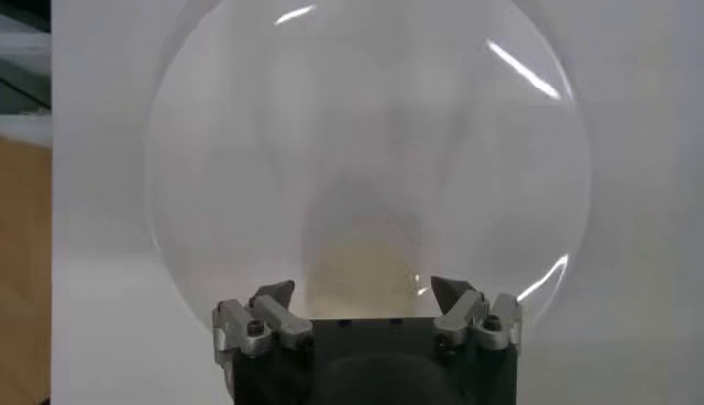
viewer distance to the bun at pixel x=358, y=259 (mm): 274
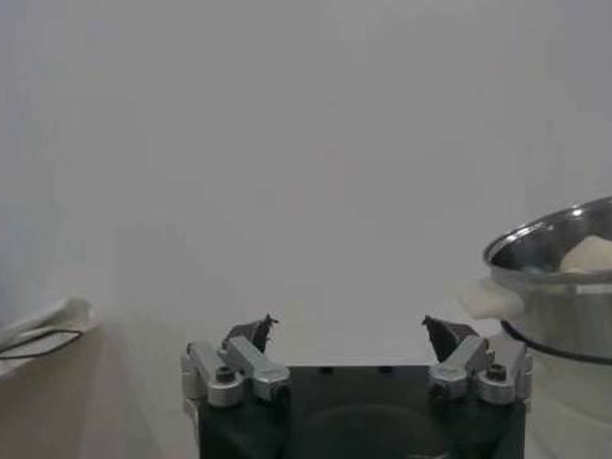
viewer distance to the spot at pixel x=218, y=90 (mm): 666
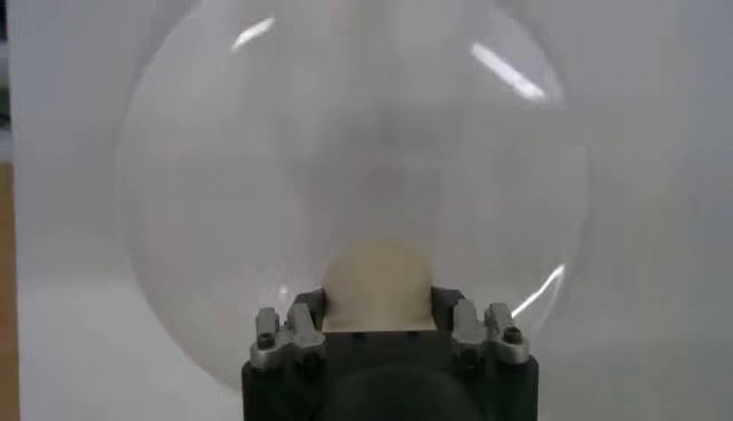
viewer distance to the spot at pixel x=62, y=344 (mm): 276
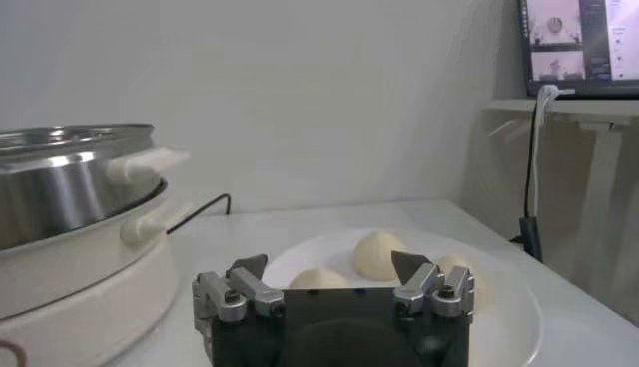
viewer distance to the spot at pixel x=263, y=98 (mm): 702
